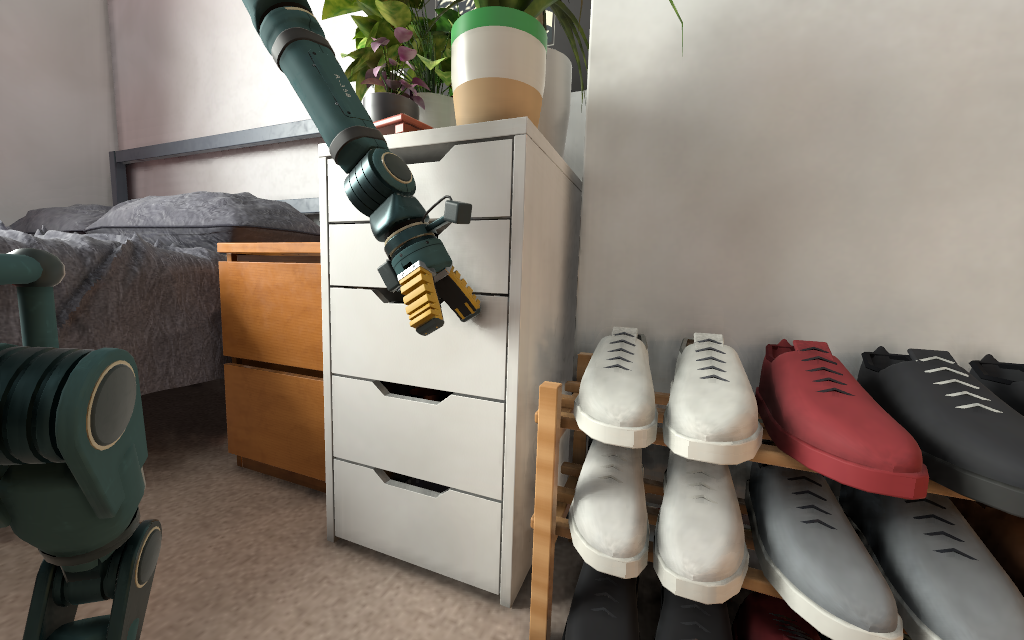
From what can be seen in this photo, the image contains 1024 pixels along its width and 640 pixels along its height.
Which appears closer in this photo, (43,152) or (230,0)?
(230,0)

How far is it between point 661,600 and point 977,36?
87.5 cm

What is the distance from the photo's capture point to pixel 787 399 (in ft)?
1.392

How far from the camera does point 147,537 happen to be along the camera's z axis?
1.123 feet

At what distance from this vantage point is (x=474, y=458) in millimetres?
573

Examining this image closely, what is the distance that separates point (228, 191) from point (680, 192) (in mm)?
1790

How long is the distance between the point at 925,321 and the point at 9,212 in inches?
113.33

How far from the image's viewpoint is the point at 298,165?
1453 millimetres

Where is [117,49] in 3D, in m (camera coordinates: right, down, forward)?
(-1.855, -1.272, 1.807)

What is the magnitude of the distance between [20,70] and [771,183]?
274.0 centimetres

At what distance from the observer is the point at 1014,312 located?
0.507 metres

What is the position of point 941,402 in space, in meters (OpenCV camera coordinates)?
(0.427, 0.082, 0.382)

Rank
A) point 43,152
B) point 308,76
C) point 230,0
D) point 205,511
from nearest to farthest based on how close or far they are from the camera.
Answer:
point 308,76 → point 205,511 → point 230,0 → point 43,152

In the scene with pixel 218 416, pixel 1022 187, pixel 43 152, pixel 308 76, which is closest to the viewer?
pixel 308 76

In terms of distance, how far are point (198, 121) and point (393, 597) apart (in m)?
2.017

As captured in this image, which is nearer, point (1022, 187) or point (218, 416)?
point (1022, 187)

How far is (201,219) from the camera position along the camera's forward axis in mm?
1051

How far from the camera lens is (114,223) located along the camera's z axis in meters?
1.201

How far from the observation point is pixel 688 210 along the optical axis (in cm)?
63.9

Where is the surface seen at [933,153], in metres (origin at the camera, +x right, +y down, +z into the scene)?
(0.573, -0.226, 0.522)

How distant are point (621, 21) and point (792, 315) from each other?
0.561 meters

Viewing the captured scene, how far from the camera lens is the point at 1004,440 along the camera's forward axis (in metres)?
0.327
